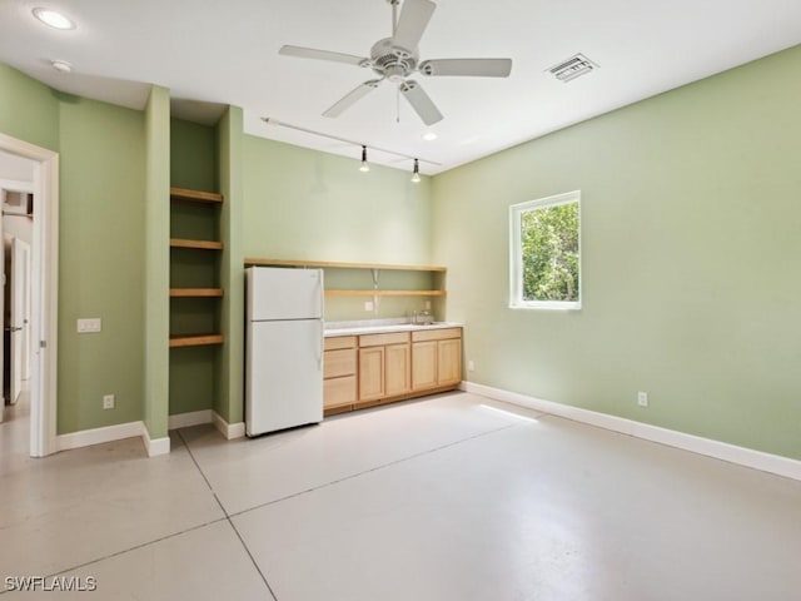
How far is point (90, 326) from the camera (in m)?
3.539
